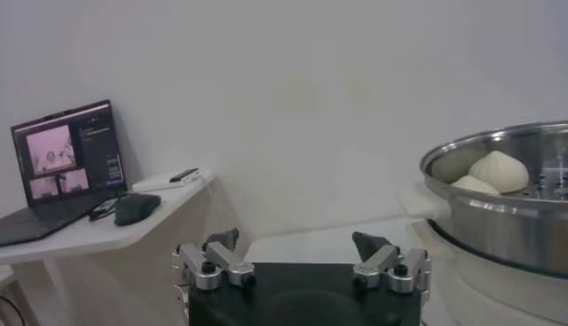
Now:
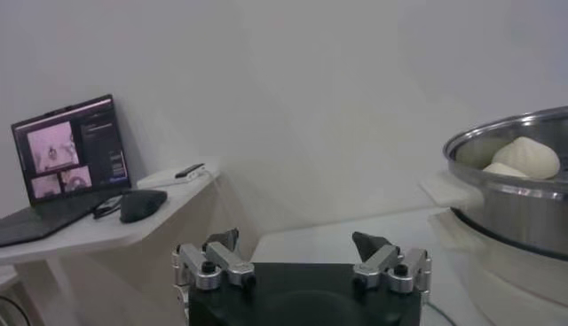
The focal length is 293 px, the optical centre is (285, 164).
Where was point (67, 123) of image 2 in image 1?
[66, 127]
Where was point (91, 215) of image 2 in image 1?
[87, 217]
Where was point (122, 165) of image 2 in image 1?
[119, 168]
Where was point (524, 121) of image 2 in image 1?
[494, 137]
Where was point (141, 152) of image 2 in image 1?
[137, 156]
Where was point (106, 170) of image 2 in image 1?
[102, 173]
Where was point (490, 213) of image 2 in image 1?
[457, 225]
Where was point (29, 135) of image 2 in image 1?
[28, 137]
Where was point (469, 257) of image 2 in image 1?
[443, 264]
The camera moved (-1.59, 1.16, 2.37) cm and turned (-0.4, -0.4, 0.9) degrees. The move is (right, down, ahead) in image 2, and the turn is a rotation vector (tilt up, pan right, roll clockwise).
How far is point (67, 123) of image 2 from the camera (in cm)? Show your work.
In image 1: (66, 127)
Lens distortion: small
Without the rotation = (66, 127) rotated by (0.4, 0.4, -0.9) degrees = (68, 129)
Disparity in y = 129 - 123 = 6 px, too small to triangulate
Depth by eye ~ 78.6 cm
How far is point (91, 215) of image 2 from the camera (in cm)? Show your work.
In image 1: (87, 217)
Lens distortion: small
Without the rotation = (87, 217) rotated by (0.4, 0.4, -0.9) degrees = (91, 218)
Disparity in y = 218 - 215 = 3 px, too small to triangulate
Depth by eye ~ 60.1 cm
